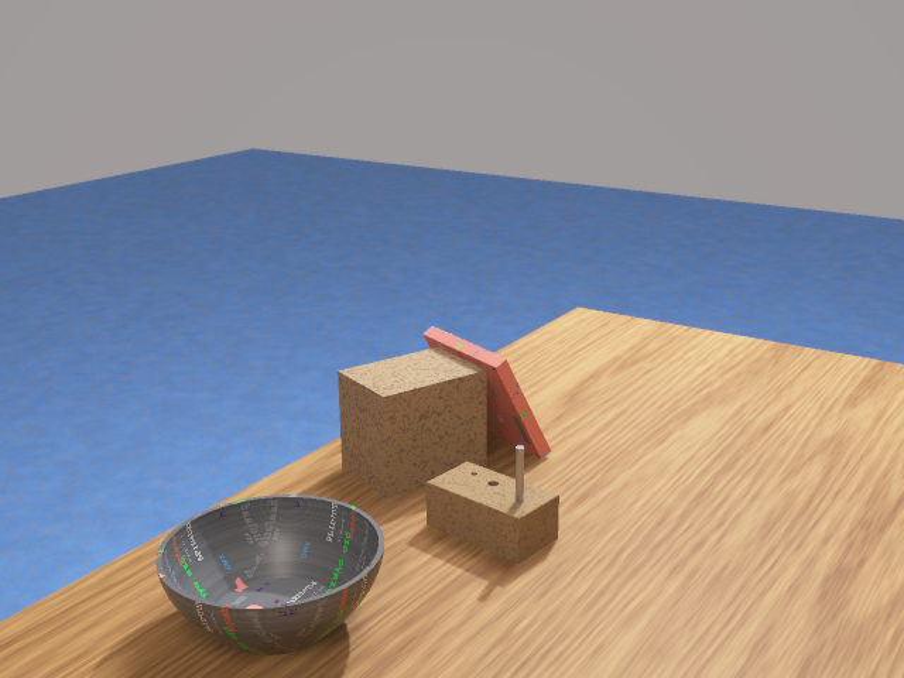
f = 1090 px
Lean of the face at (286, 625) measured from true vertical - 21°
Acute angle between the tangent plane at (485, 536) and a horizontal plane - 90°
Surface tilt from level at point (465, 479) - 0°
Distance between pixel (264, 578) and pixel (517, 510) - 152 mm
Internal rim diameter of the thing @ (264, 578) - 114 mm
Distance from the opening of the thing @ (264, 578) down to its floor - 40 mm
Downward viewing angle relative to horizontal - 19°
